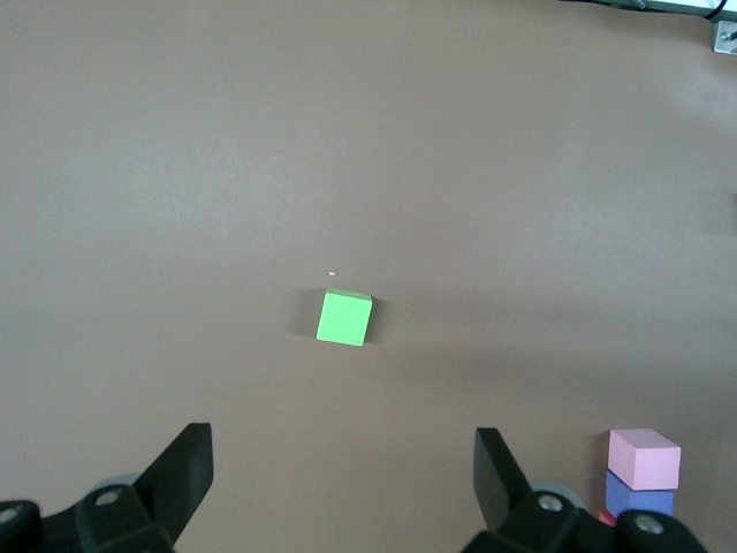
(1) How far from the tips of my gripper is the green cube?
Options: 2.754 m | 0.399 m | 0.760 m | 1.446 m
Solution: 0.399 m
